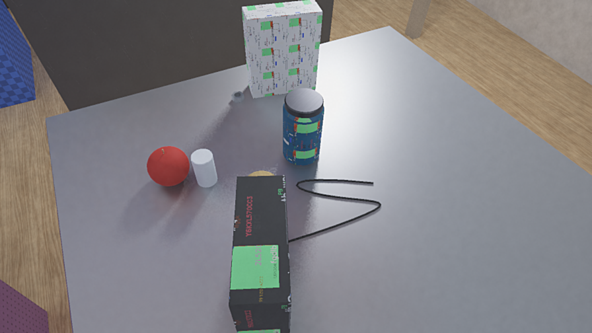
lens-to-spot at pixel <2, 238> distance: 1481 millimetres
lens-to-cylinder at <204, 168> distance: 645 millimetres
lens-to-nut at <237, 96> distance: 866 millimetres
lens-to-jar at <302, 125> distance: 641 millimetres
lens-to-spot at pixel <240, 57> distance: 1329 millimetres
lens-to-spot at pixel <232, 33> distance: 1246 millimetres
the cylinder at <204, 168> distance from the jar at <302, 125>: 192 millimetres
